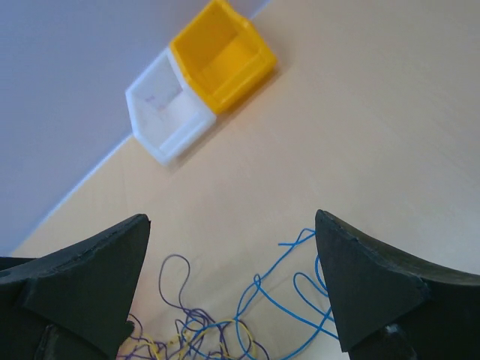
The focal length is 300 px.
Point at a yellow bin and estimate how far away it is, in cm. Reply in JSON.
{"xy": [222, 55], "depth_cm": 54.8}
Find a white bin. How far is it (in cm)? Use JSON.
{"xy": [169, 115], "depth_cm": 57.3}
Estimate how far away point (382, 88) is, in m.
0.337
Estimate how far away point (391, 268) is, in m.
0.079
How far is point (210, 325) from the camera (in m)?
0.347
